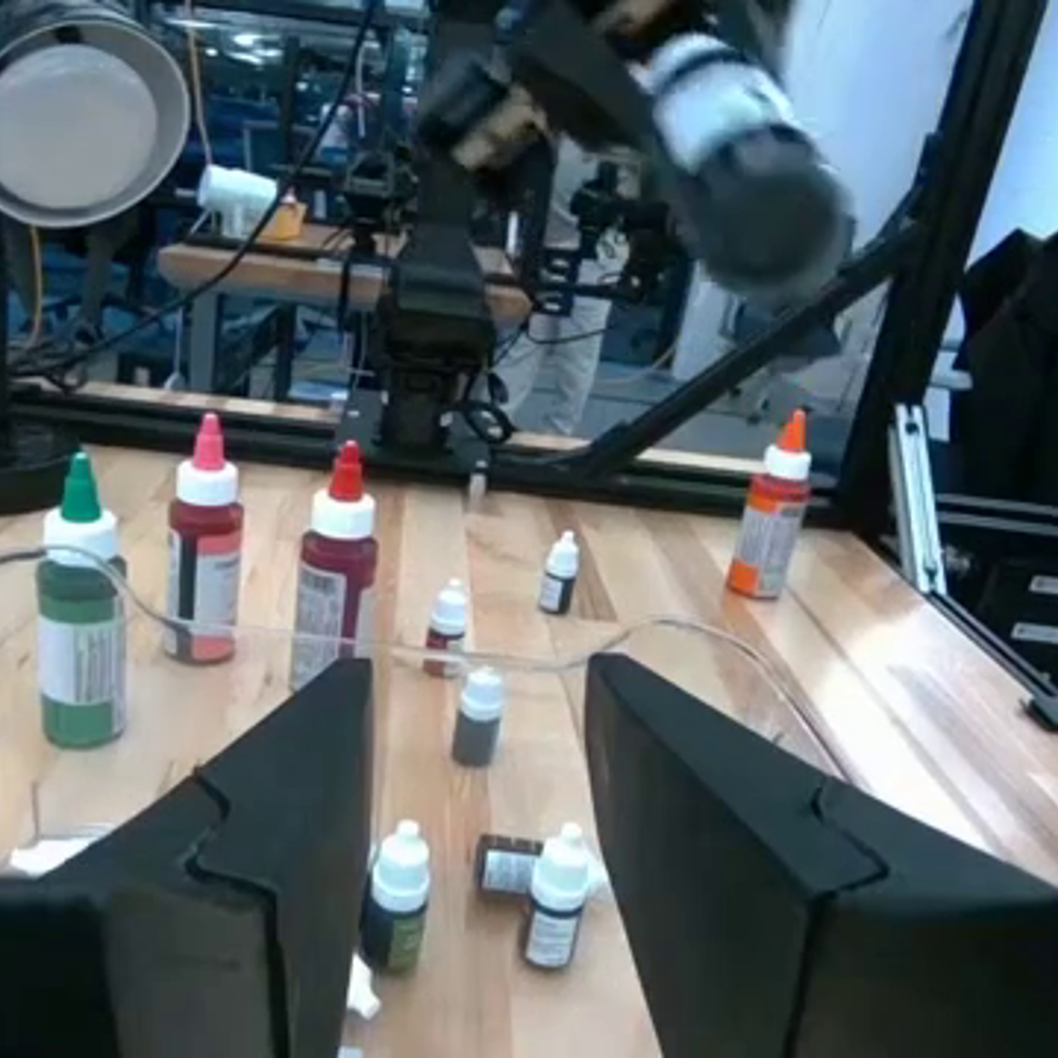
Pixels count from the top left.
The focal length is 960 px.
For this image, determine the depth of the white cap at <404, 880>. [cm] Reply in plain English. The white cap at <404, 880> appears at a camera distance of 29.6 cm.
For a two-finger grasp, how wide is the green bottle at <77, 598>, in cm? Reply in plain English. From the image, the width of the green bottle at <77, 598> is estimated at 3.1 cm.
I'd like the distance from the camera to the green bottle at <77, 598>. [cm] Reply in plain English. Looking through the camera, the green bottle at <77, 598> is about 36.9 cm away.
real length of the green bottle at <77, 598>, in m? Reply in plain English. A ruler laid along the green bottle at <77, 598> would read about 0.122 m.
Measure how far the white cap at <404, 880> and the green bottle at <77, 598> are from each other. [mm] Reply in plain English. The real-world distance between the white cap at <404, 880> and the green bottle at <77, 598> is approximately 168 mm.
